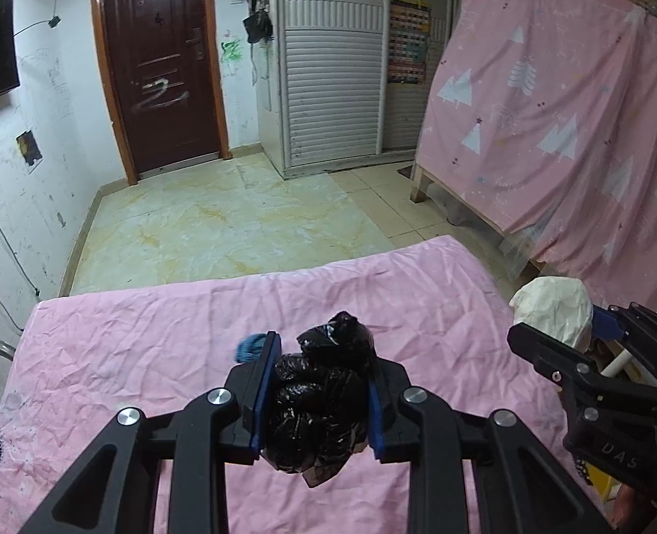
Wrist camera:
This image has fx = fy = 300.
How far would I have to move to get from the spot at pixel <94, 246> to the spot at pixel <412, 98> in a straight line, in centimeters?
246.6 centimeters.
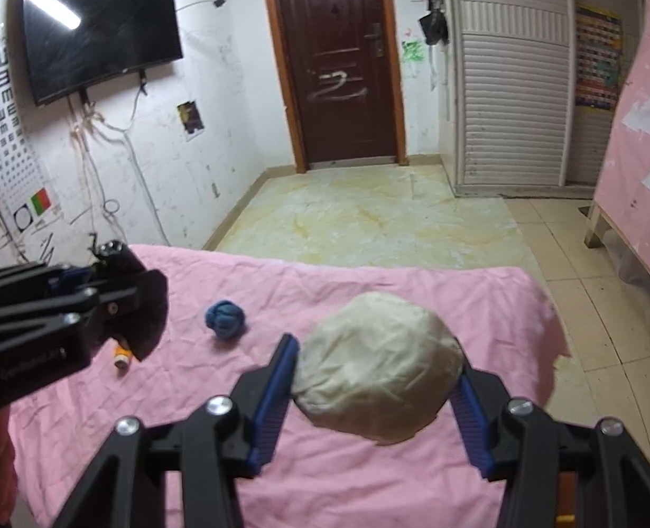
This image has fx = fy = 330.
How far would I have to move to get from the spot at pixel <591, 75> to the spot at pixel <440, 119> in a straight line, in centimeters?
112.1 centimeters.
